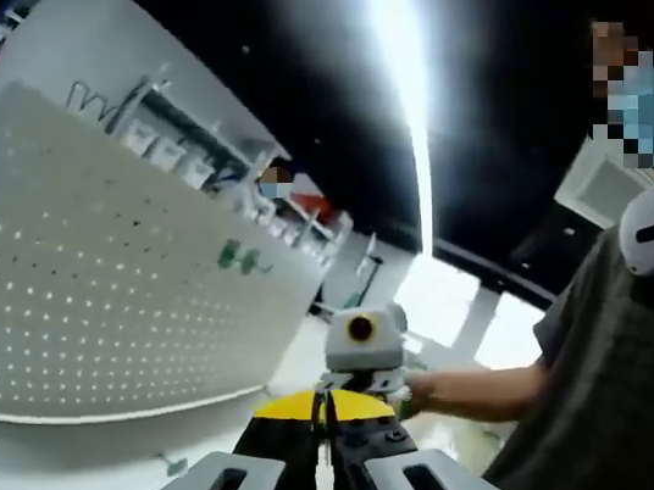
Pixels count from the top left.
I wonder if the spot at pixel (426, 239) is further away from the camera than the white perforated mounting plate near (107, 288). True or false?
true
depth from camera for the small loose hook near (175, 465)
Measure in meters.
That's 0.208 meters.
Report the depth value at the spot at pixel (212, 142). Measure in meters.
Estimated at 2.368 meters.
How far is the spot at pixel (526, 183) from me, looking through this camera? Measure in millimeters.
2124 millimeters or so.
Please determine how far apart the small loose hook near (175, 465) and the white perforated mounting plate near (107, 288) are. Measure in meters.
About 0.256 meters, straight-line.
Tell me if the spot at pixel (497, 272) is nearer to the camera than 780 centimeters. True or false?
true
